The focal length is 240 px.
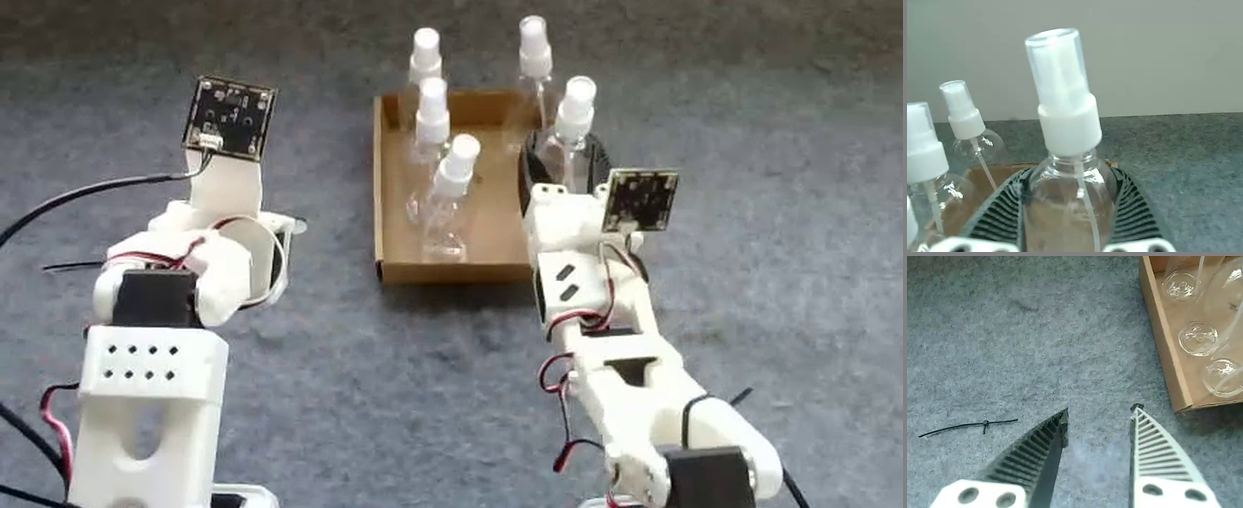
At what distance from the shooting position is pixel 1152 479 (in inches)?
3.08

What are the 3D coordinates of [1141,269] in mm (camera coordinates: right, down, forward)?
(66, -111, 236)

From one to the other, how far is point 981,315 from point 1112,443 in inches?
8.12

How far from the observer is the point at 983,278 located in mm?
289

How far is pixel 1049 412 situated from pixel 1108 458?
72 mm

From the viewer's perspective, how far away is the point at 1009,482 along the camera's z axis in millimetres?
84

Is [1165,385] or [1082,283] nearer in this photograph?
[1165,385]

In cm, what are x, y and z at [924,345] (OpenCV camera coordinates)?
(-17.9, -4.4, 28.2)

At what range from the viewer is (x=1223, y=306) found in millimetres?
234

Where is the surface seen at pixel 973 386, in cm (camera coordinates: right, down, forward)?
(-11.1, 0.5, 26.0)

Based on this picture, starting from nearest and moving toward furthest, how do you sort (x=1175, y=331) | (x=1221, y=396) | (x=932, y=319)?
(x=1221, y=396)
(x=1175, y=331)
(x=932, y=319)

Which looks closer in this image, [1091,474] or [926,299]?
[1091,474]

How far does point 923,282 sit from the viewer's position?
0.304 m

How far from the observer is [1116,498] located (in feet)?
0.698

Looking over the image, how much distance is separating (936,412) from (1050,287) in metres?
0.187

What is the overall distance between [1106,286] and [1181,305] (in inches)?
3.18

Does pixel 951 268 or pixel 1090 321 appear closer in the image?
pixel 1090 321

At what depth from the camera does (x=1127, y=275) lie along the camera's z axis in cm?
26.0

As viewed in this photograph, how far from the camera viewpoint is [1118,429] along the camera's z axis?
0.225 meters

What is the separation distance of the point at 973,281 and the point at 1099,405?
0.216 m

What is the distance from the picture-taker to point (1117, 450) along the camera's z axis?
0.221 metres

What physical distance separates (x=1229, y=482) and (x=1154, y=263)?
0.215 meters

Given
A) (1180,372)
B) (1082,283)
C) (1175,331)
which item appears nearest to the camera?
(1180,372)
